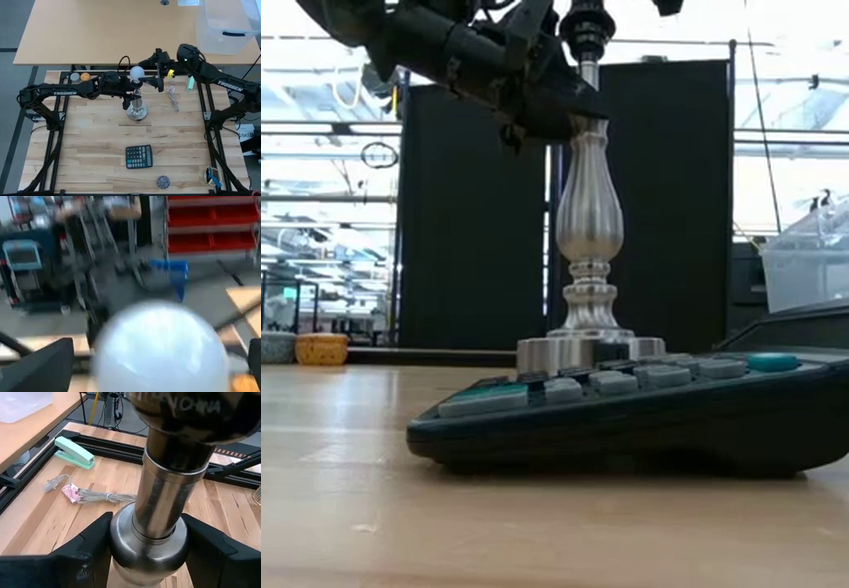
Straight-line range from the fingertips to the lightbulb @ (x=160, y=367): 0.3 in.
